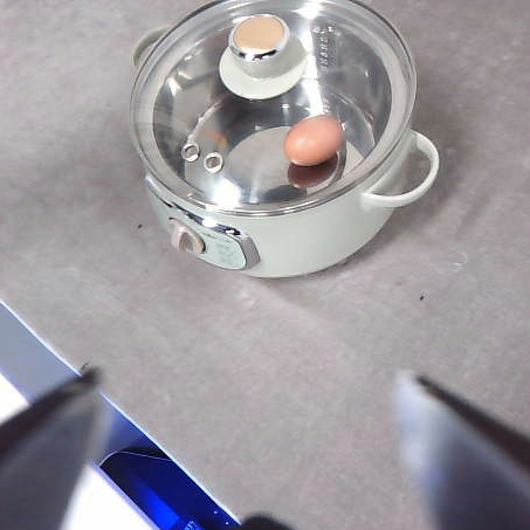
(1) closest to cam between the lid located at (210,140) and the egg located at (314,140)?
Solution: The egg.
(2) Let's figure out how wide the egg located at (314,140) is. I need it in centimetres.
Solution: 5.3 cm.
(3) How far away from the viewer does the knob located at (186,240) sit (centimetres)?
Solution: 45.4 cm.
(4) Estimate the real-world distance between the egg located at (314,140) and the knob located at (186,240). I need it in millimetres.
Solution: 138 mm.
